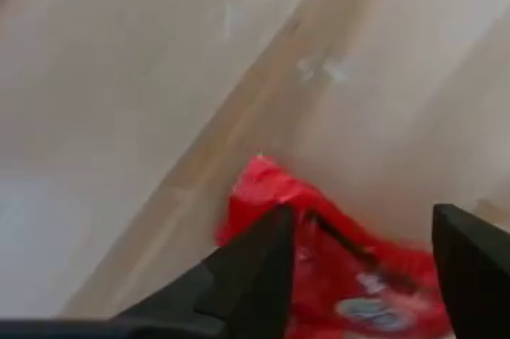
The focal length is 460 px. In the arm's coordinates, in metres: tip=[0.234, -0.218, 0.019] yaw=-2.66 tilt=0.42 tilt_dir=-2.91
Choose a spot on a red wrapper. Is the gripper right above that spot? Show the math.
Red wrapper: pixel (341, 274)
Going straight down, the gripper lands at: (326, 177)
Error right in the image ≈ -0.002 m
Error up in the image ≈ -0.021 m
Image right, in the arm's axes = (cos(yaw), sin(yaw)) = (cos(-2.66), sin(-2.66)) = (-0.886, -0.463)
Image up, in the arm's axes = (-sin(yaw), cos(yaw)) = (0.463, -0.886)
Move = error right * image right + error up * image up = -0.002 * (-0.886, -0.463) + (-0.021) * (0.463, -0.886) = (-0.008, 0.020) m
New position = tip + move = (0.234, -0.218) + (-0.008, 0.020) = (0.226, -0.198) m
Length of the move = sqrt((-0.008)^2 + 0.020^2) = 0.022 m
Lined up (within 0.02 m)? 0.022 >= 0.02, so no
